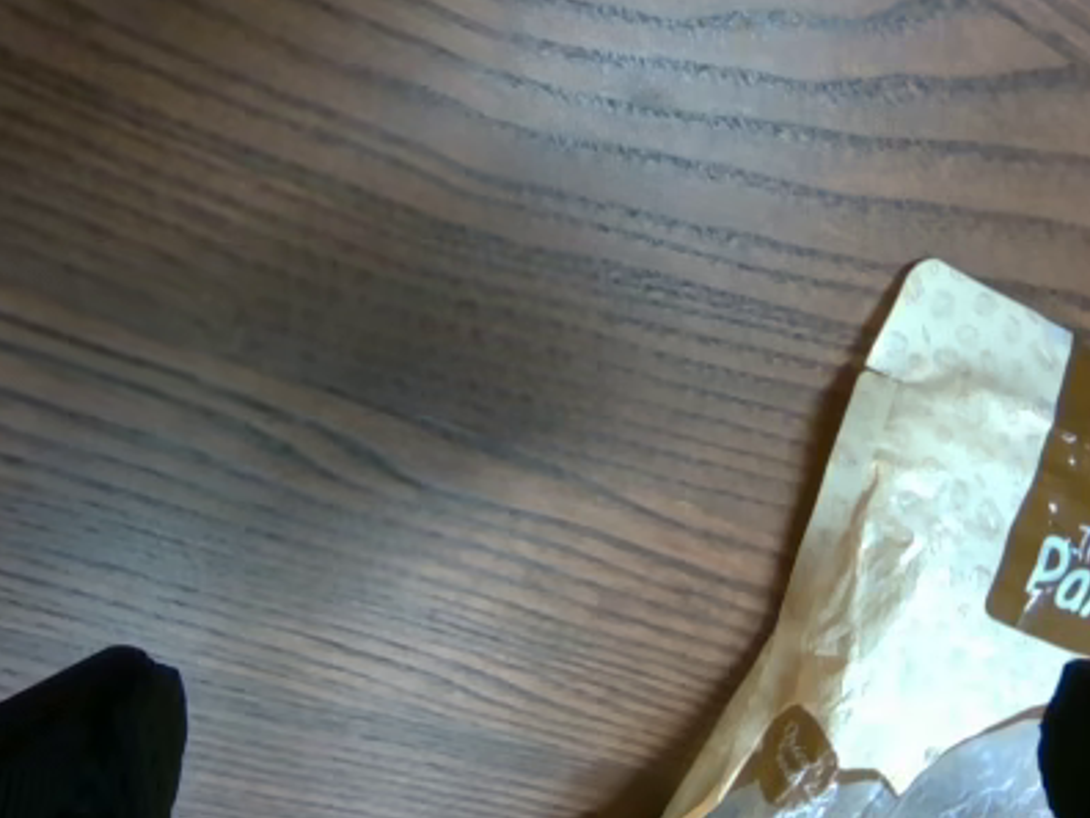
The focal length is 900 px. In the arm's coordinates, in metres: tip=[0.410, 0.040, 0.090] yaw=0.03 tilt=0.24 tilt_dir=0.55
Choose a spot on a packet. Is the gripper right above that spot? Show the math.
Packet: pixel (1052, 524)
Where the gripper would land: (499, 393)
Error right in the image ≈ 0.118 m
Error up in the image ≈ -0.030 m
Image right, in the arm's axes = (cos(yaw), sin(yaw)) = (cos(0.03), sin(0.03)) = (1.000, 0.030)
Image up, in the arm's axes = (-sin(yaw), cos(yaw)) = (-0.030, 1.000)
Move = error right × image right + error up × image up = 0.118 × (1.000, 0.030) + (-0.030) × (-0.030, 1.000) = (0.119, -0.026) m
New position = tip + move = (0.410, 0.040) + (0.119, -0.026) = (0.529, 0.014) m
Distance to move = √(0.119² + (-0.026)²) = 0.122 m
Lined up (within 0.02 m)? 0.122 ≥ 0.02, so no
